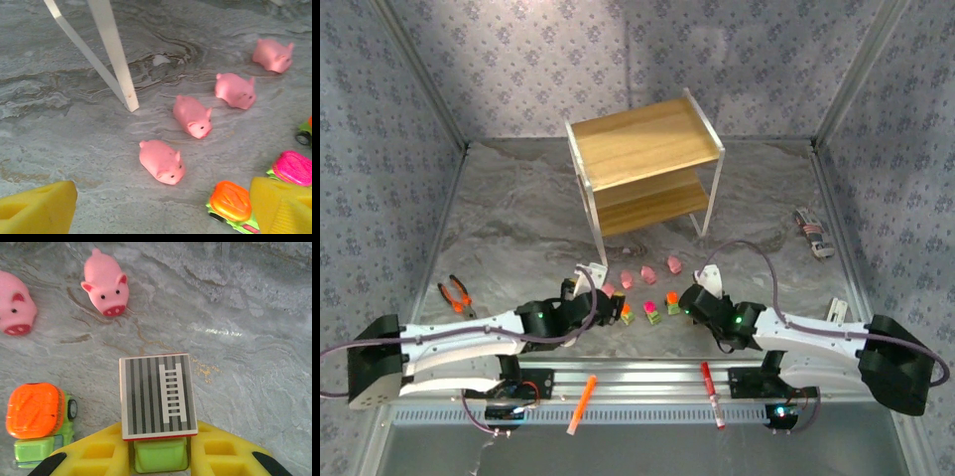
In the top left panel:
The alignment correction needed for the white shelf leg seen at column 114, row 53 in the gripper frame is 3.3 cm to the left and 5.4 cm up.
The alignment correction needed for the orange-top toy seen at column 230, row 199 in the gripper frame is 5.4 cm to the right and 4.9 cm down.
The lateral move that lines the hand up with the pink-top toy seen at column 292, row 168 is 11.1 cm to the right.
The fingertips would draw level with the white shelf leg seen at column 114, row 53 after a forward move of 7.3 cm.
